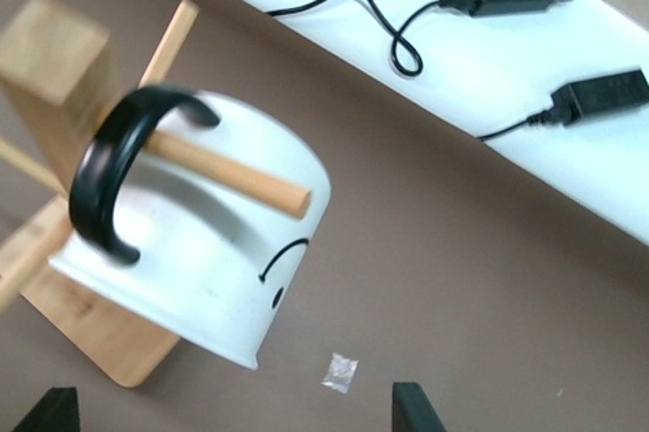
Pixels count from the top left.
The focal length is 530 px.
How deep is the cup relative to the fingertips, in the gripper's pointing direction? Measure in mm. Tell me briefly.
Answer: Approximately 27 mm.
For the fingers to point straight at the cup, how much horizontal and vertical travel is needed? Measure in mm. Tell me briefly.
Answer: Move 13 mm left and 40 mm up.
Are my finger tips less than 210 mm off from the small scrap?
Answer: no
